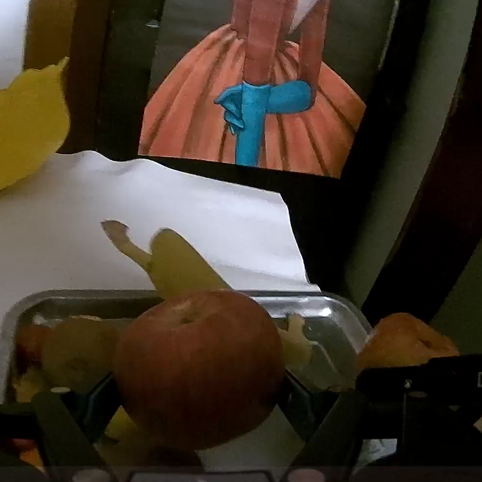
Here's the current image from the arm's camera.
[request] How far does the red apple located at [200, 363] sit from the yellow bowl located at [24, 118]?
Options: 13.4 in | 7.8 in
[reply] 13.4 in
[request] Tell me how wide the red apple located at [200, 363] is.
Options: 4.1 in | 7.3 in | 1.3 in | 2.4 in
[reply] 2.4 in
